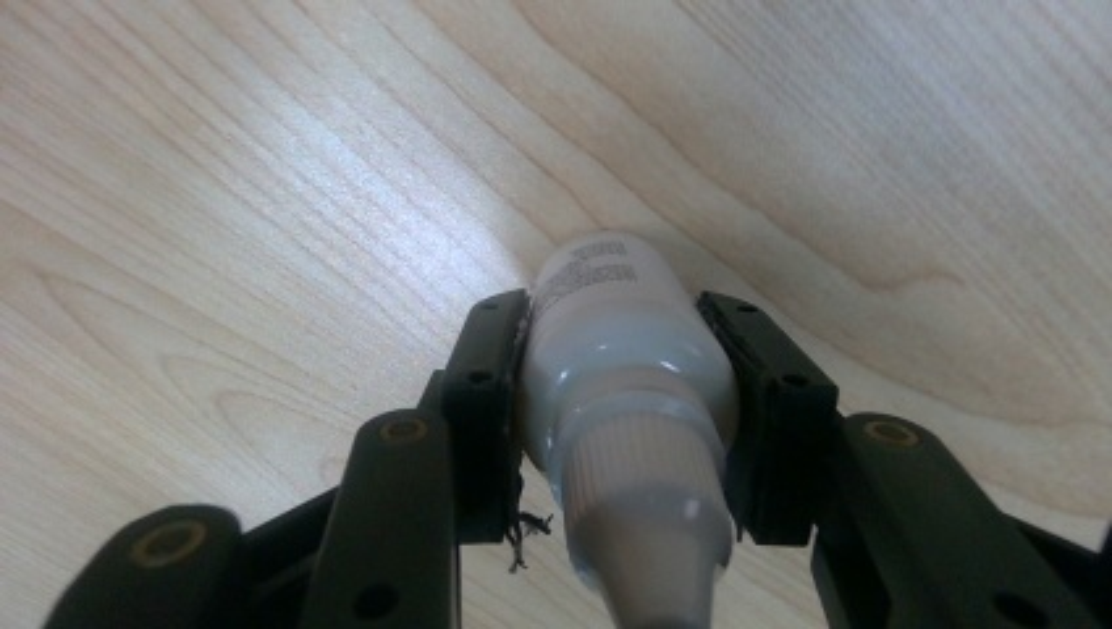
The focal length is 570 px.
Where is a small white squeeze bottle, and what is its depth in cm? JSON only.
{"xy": [628, 404], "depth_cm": 7.0}
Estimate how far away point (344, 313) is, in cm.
12.8
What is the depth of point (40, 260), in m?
0.128
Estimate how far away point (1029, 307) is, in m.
0.121
